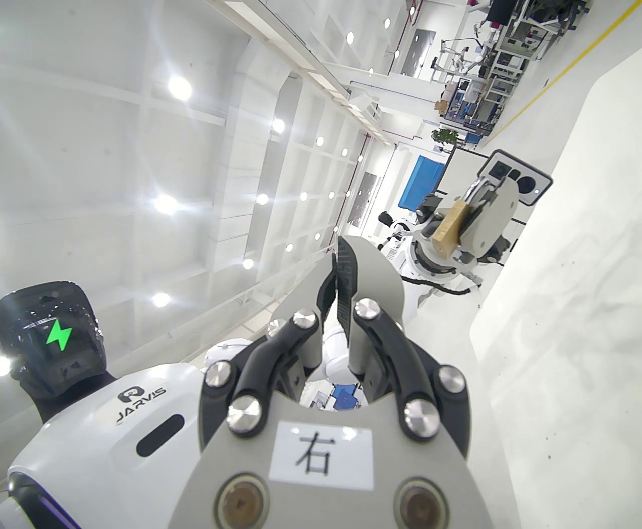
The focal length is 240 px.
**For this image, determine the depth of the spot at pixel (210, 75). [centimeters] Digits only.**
280.9

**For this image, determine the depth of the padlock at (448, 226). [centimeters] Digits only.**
16.6

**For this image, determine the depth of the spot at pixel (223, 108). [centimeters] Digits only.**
312.7

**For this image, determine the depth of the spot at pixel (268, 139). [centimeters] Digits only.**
374.6

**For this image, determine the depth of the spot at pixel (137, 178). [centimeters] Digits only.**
261.7

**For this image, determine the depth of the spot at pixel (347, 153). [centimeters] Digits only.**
613.7

